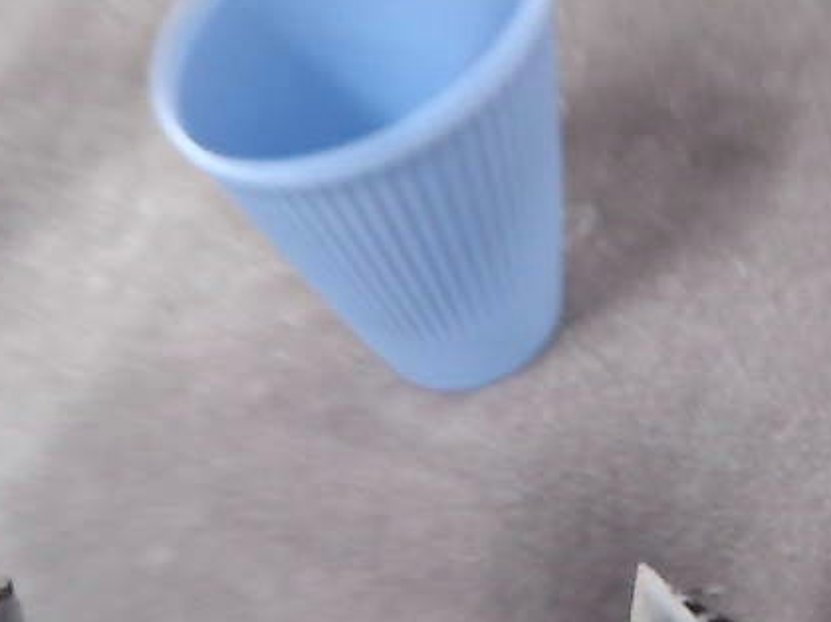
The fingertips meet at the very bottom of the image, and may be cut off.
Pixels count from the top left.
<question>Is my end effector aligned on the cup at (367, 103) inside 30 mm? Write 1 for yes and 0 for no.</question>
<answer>0</answer>
